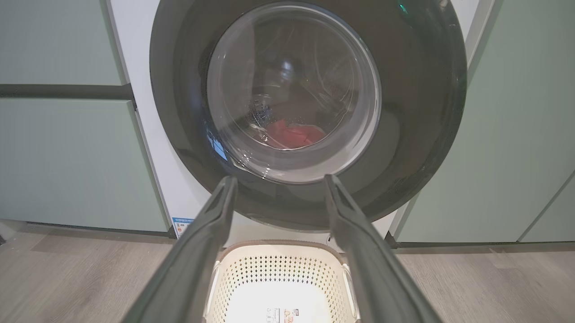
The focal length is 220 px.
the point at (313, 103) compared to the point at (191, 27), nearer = point at (191, 27)
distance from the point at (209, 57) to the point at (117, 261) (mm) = 675
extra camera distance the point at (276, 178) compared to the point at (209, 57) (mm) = 102
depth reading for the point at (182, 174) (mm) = 505
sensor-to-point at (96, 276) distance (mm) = 606
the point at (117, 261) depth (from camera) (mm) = 649
